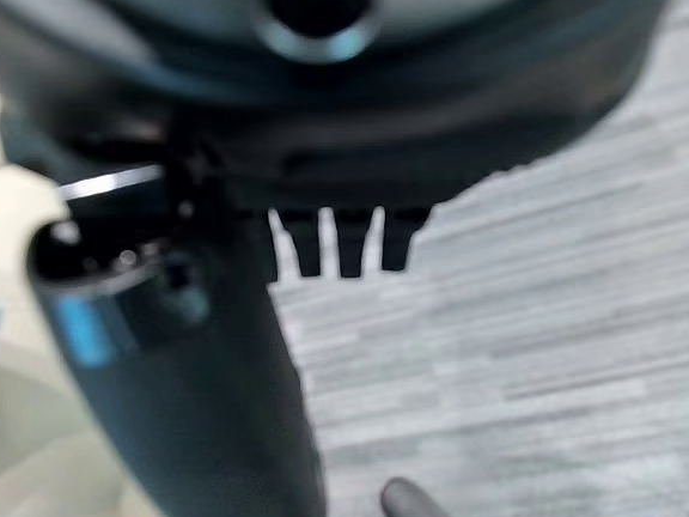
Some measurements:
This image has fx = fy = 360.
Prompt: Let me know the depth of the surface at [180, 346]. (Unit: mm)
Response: 65 mm

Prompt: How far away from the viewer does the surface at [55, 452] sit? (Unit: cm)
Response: 35.9 cm

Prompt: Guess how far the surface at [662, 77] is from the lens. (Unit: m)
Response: 0.659 m

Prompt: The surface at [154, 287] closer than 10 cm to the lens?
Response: Yes

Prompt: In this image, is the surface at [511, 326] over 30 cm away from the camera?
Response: Yes

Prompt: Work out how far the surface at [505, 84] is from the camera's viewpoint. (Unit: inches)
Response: 2.0 in

